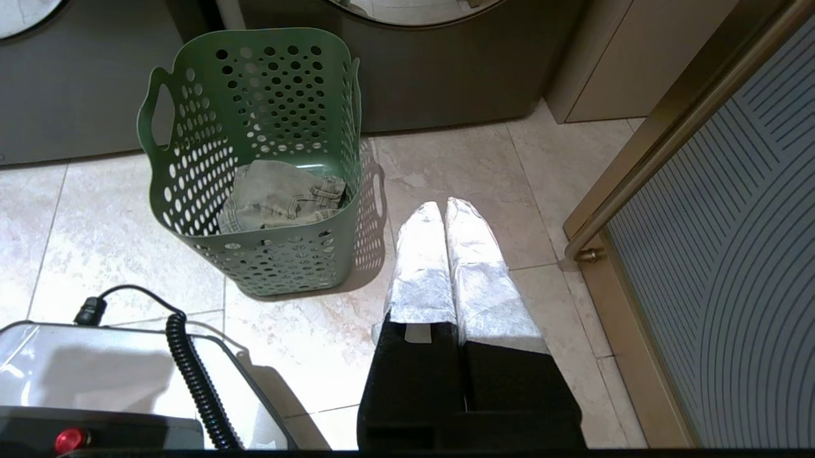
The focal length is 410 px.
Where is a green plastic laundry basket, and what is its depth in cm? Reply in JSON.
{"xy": [262, 84], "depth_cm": 76.9}
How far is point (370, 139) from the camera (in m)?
0.970
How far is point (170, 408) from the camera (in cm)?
45.5
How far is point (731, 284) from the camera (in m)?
0.513
